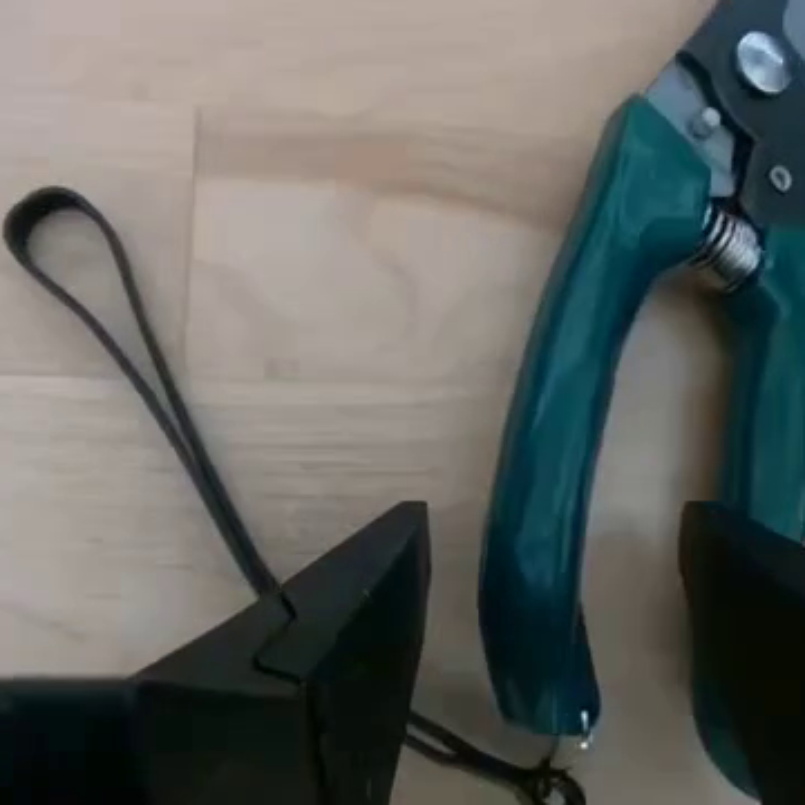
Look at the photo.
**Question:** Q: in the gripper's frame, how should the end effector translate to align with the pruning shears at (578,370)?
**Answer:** 3 millimetres to the right; 24 millimetres up.

